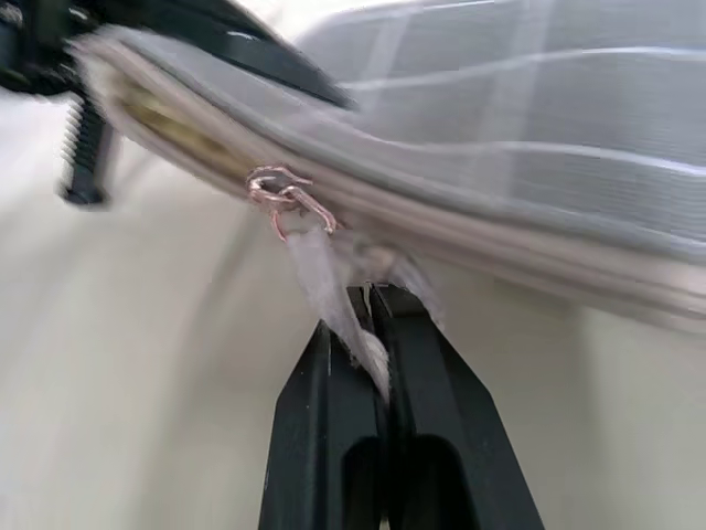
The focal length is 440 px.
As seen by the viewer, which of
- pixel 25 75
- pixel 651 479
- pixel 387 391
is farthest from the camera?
pixel 25 75

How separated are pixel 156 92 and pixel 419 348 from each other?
0.07 m

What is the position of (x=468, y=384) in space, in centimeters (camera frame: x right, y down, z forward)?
(1.8, 1.8, 6.5)

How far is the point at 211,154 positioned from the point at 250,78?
2.2 centimetres

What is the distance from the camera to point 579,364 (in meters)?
0.10

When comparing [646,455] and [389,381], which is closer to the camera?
[389,381]

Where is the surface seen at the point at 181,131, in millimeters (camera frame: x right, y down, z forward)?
(-36, -28, 93)

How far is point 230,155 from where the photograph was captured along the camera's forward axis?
89mm

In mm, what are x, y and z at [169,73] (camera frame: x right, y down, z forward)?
(-36, -39, 88)

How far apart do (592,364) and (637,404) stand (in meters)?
0.01

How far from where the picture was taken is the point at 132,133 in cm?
9.9

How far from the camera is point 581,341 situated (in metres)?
0.10

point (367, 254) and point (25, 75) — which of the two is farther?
point (25, 75)

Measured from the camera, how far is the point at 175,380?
141 millimetres

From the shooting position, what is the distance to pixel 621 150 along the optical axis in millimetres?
80

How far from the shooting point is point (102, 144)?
0.443 ft

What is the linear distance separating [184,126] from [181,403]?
86mm

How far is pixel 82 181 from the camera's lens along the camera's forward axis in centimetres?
13.8

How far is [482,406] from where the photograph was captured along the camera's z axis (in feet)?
0.20

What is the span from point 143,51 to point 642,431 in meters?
0.14

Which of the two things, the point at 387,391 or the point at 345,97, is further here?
the point at 345,97

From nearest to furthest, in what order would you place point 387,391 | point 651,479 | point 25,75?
1. point 387,391
2. point 651,479
3. point 25,75
